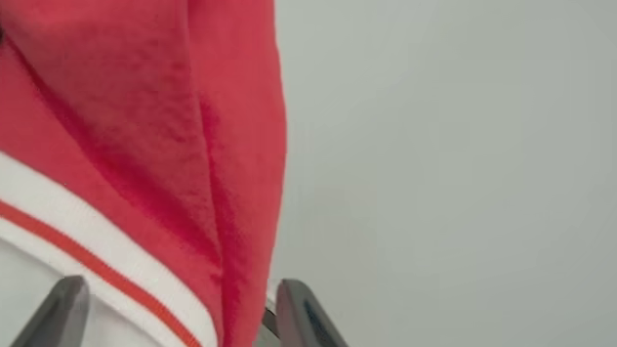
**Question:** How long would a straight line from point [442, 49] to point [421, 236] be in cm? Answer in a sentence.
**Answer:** They're about 23.3 cm apart.

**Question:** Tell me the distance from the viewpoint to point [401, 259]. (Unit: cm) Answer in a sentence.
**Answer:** Point [401, 259] sits about 71.7 cm away.

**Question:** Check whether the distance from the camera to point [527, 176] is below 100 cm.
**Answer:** Yes.

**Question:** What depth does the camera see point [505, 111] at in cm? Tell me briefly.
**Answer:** Depth: 61.0 cm.

